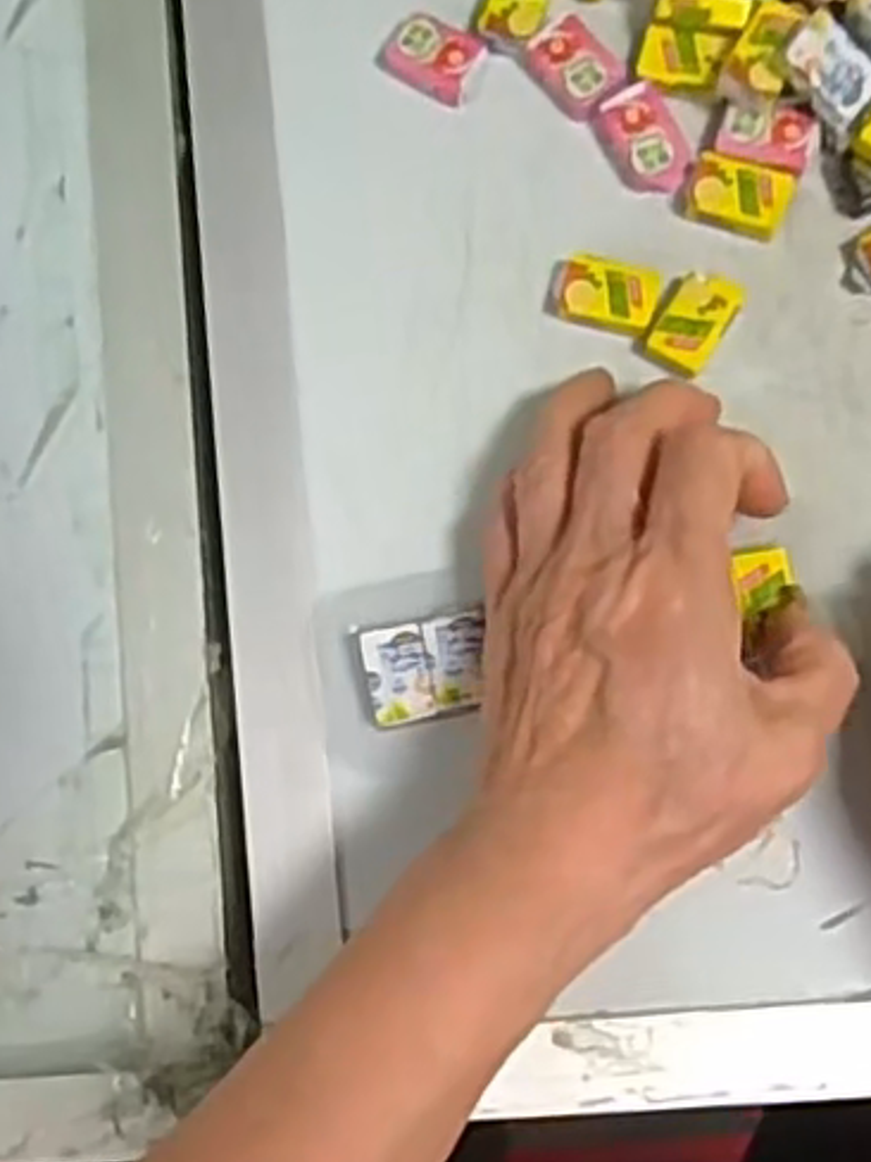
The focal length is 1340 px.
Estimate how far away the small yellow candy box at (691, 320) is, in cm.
36.8
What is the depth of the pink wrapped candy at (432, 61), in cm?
38.2
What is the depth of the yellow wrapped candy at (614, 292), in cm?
37.3
